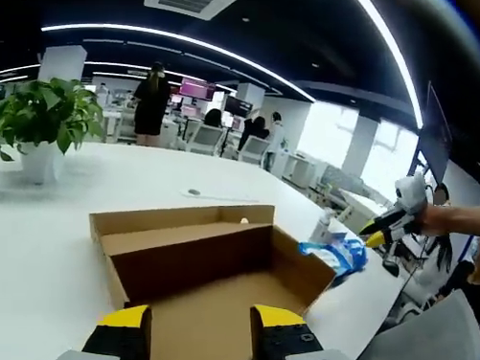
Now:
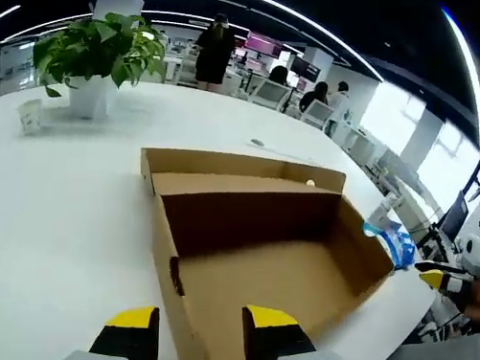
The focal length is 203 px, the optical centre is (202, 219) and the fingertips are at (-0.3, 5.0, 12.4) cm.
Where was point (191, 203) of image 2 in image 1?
[137, 259]
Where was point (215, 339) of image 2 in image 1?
out of view
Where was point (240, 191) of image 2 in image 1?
[180, 242]
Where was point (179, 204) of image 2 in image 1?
[127, 261]
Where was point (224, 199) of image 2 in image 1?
[167, 251]
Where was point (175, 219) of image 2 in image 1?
[125, 275]
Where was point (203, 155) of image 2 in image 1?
[144, 214]
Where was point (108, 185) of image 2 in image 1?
[62, 249]
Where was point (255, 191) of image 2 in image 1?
[194, 238]
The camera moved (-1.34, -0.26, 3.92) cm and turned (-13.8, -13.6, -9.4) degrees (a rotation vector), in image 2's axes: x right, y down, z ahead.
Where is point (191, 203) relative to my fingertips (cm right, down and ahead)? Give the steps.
Same point in image 1: (137, 259)
Lens distortion: small
With the camera's turn undone = (137, 259) rotated by (13.8, 13.6, 9.4) degrees = (186, 202)
Disparity in x = 186 - 191 = -5 px, too small to triangulate
Depth ≈ 19.4 cm
Right of the camera = (x - centre x) * depth / focal length = (191 - 202) * 19.4 / 203 = -1.1 cm
Down from the camera = (y - centre y) * depth / focal length = (203 - 219) * 19.4 / 203 = -1.5 cm
From the fingertips = (right, down, depth) - fingertips = (-1.1, -1.5, 19.4) - (-0.3, 5.0, 12.4) = (-0.8, -6.5, 7.0) cm
If I closed now, would that point be between the fingertips? no
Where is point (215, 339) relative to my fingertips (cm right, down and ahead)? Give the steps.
Same point in image 1: out of view, so can't triangulate
Depth ≈ 17.6 cm
Right of the camera ≈ 1.2 cm
Down from the camera ≈ 12.0 cm
From the fingertips = (right, down, depth) - fingertips = (1.2, 12.0, 17.6) - (-0.3, 5.0, 12.4) = (1.5, 7.0, 5.2) cm
If I closed now, would that point be between the fingertips? no
